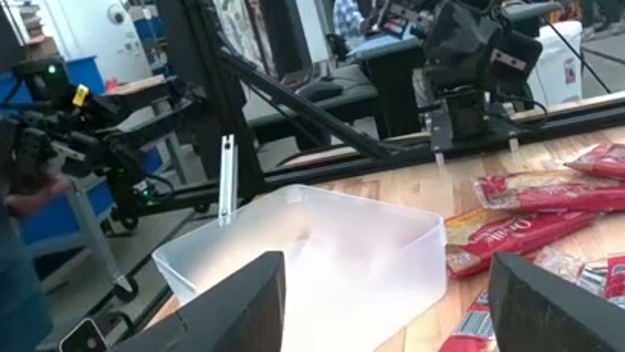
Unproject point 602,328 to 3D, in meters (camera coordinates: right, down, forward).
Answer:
(0.042, 0.022, 0.067)

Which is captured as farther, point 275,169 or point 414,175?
point 275,169

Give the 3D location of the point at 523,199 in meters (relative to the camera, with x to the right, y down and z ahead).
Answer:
(0.216, 0.024, 0.494)

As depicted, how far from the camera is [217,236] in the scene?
527 millimetres

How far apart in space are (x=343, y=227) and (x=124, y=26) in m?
4.08

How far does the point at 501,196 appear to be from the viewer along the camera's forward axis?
20.26 inches

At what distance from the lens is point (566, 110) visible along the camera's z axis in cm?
68.5

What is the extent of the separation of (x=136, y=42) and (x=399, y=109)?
11.374 feet

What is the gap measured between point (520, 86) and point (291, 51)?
4.571ft

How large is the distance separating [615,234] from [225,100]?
0.56 m

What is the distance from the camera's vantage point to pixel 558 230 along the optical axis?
427 mm

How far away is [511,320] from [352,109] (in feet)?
3.99

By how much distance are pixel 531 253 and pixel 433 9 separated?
30.0 centimetres

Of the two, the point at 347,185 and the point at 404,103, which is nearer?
the point at 347,185

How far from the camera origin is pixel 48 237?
7.164 feet

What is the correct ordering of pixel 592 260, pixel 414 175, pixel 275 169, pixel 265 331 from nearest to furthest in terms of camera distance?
pixel 265 331 → pixel 592 260 → pixel 414 175 → pixel 275 169

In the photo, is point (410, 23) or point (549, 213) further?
point (410, 23)

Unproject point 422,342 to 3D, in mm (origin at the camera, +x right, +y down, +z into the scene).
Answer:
(79, 119, 348)

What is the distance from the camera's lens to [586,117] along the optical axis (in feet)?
2.15

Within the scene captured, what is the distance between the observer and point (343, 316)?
1.147 feet

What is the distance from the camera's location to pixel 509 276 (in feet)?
0.30

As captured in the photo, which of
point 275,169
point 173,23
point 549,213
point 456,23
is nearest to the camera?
point 549,213

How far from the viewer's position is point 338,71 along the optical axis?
4.791ft
